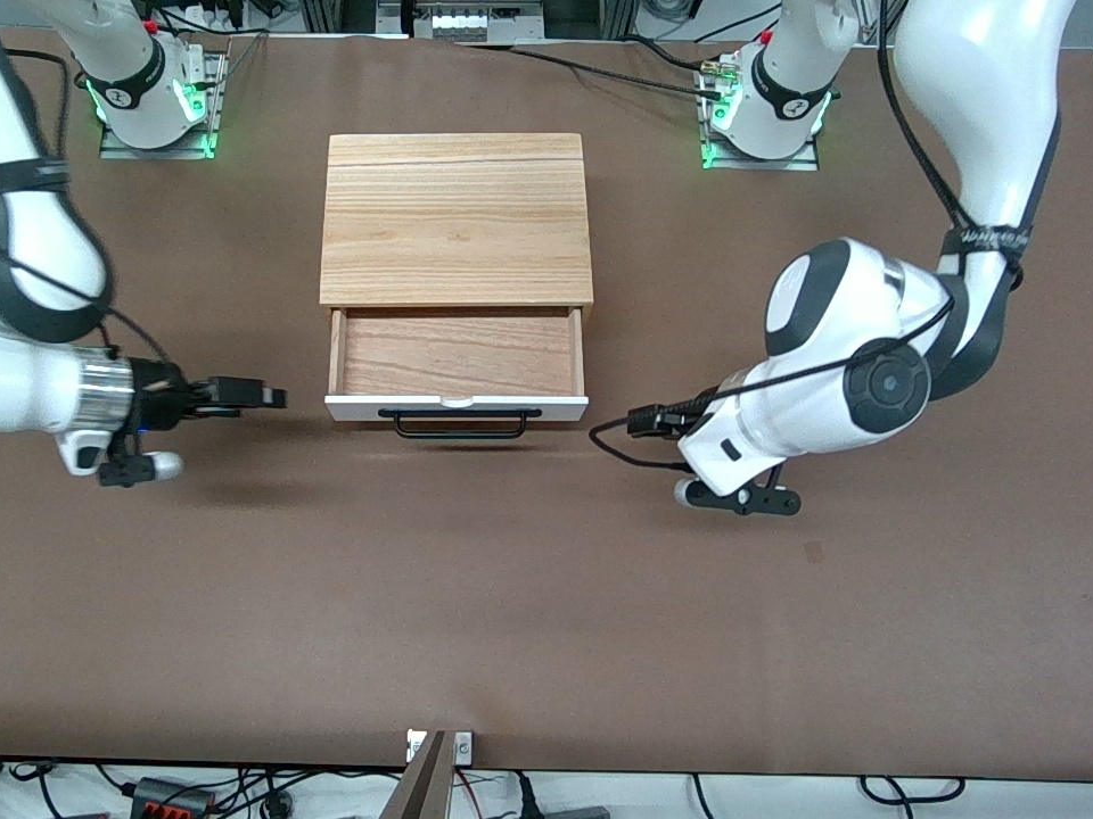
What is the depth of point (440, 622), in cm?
101.8
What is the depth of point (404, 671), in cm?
99.6
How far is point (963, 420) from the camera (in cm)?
111.2
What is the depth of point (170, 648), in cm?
100.9
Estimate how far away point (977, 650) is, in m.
1.003
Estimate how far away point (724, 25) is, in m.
2.227
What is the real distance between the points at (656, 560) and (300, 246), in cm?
73.8
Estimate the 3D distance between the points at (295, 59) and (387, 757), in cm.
115.5
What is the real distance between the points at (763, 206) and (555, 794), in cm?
95.5
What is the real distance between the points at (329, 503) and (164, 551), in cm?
23.9
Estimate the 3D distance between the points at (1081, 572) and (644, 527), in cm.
60.4
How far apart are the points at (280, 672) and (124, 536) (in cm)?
29.9
